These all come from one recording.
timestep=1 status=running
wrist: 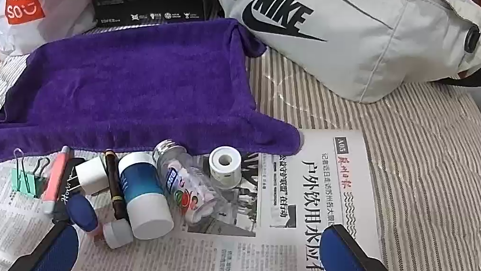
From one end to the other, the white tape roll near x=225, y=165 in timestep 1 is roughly 4 centimeters.
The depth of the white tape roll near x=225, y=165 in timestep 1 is 27 centimeters.
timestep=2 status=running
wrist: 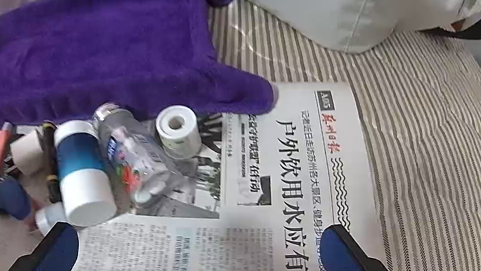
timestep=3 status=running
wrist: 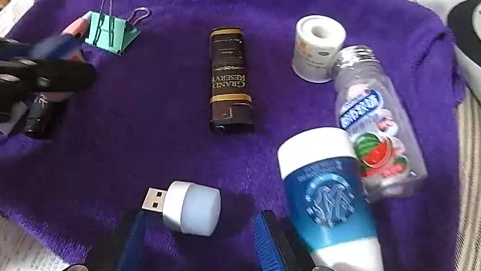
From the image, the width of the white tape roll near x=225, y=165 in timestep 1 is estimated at 3 centimeters.
